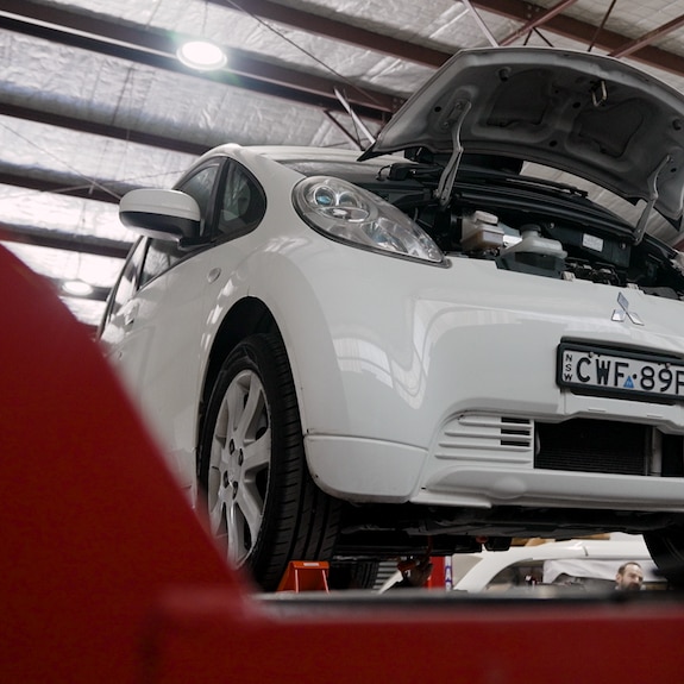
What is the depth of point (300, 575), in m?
2.250
